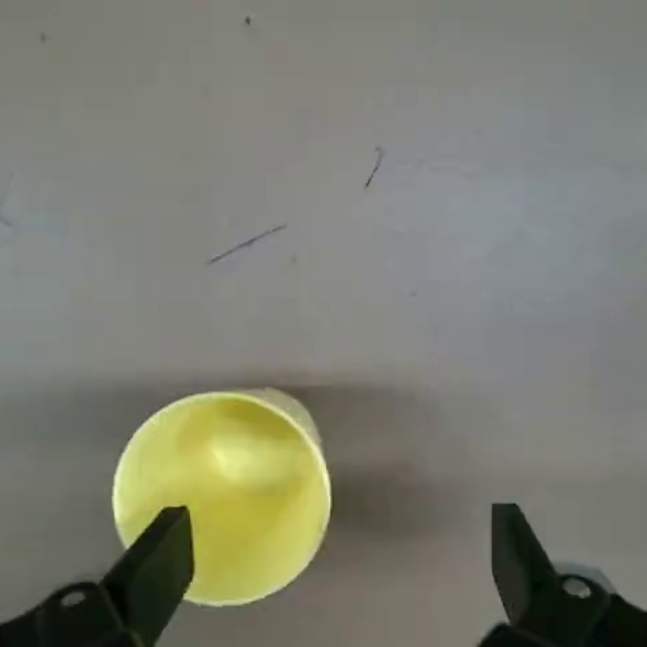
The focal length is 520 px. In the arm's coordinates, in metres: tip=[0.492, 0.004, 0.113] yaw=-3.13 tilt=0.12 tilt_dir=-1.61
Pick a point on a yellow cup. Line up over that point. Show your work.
Yellow cup: at (224, 491)
Spot straight below the gripper: (357, 435)
Gap right in the image ≈ -0.064 m
Gap up in the image ≈ -0.024 m
Image right, in the arm's axes = (cos(yaw), sin(yaw)) = (cos(-3.13), sin(-3.13)) = (-1.000, -0.012)
Image up, in the arm's axes = (-sin(yaw), cos(yaw)) = (0.012, -1.000)
Move = gap right × image right + gap up × image up = -0.064 × (-1.000, -0.012) + (-0.024) × (0.012, -1.000) = (0.064, 0.025) m
Goal = tip + move = (0.492, 0.004) + (0.064, 0.025) = (0.556, 0.029) m
Length of the move = √(0.064² + 0.025²) = 0.069 m
Lined up before the move (within 0.02 m)? 0.069 ≥ 0.02, so no
